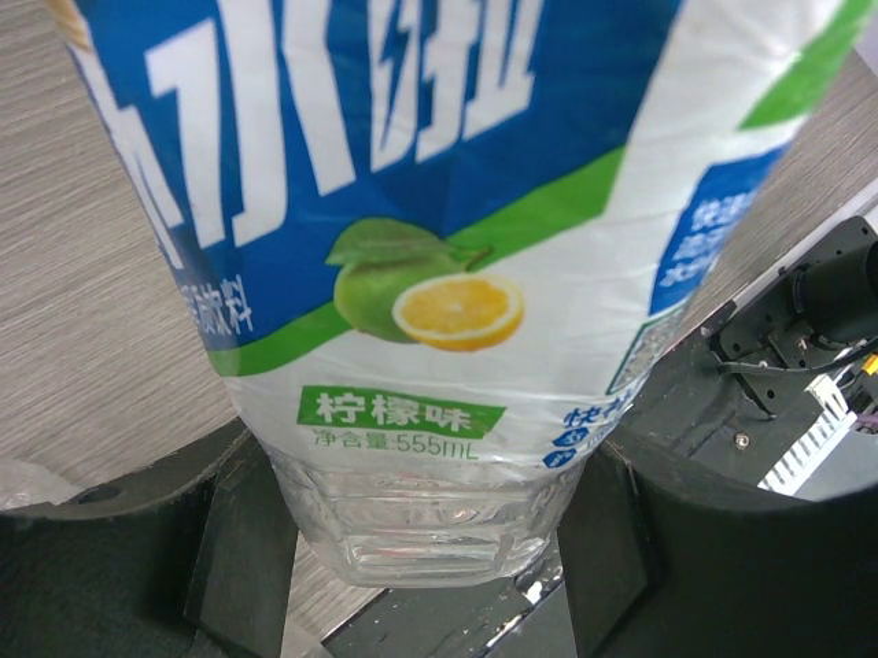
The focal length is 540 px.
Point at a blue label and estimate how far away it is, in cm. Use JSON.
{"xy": [723, 195], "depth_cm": 5.3}
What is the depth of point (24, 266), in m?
0.280
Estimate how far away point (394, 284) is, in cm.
6.1
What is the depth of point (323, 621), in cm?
27.6
